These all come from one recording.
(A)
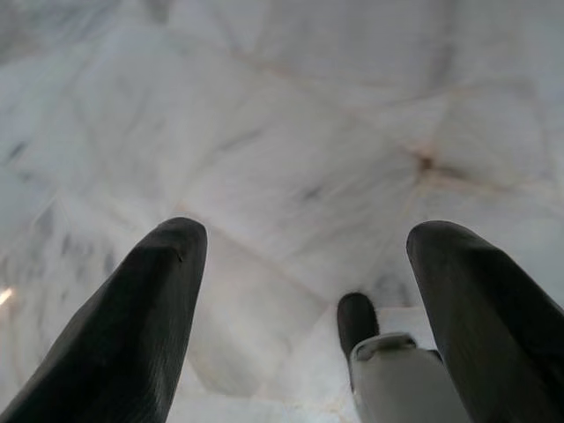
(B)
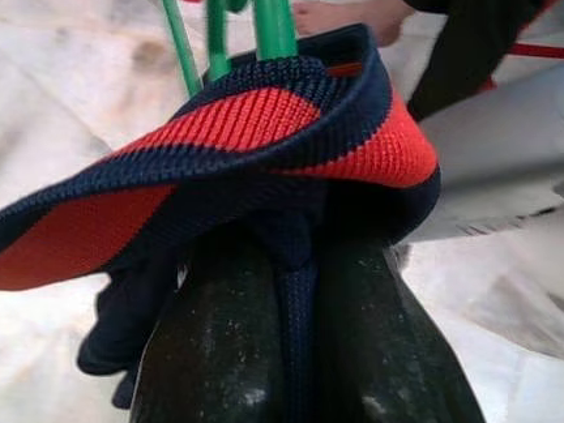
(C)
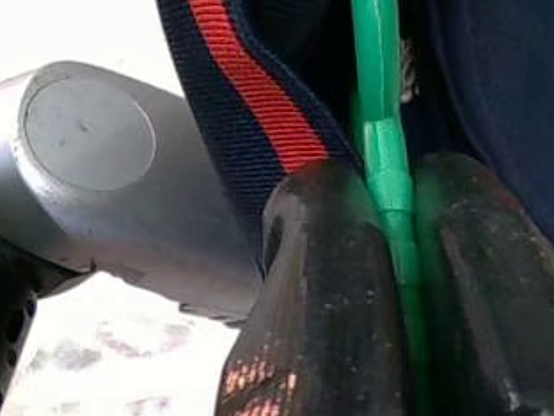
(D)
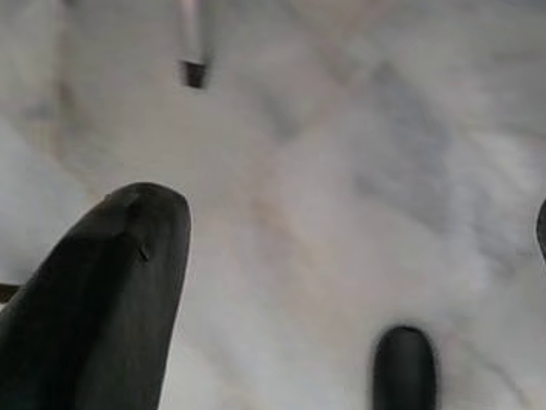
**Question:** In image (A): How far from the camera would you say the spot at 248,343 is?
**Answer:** 25.4 inches

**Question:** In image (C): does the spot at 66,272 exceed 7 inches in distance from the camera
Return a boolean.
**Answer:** true

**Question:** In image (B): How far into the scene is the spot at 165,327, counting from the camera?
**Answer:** 2.5 inches

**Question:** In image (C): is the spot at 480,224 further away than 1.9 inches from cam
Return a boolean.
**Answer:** true

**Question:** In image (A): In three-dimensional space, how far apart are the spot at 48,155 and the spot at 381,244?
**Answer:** 28.6 inches

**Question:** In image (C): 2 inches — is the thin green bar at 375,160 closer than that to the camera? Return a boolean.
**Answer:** false

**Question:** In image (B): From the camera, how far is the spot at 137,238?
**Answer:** 2.7 inches

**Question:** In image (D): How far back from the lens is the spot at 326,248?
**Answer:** 25.6 inches

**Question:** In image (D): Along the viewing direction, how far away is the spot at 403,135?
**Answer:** 25.6 inches

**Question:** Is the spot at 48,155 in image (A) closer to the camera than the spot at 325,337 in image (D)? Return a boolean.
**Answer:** false

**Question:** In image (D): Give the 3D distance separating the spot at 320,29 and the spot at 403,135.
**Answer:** 5.8 inches

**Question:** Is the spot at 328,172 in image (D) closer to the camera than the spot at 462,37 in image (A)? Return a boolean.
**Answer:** true

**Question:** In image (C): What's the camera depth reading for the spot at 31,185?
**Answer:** 10.0 inches

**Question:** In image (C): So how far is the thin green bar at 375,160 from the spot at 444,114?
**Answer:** 1.2 inches

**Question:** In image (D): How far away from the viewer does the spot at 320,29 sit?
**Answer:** 26.2 inches

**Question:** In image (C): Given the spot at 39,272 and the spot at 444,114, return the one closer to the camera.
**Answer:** the spot at 444,114

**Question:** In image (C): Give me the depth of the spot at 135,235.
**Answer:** 10.7 inches

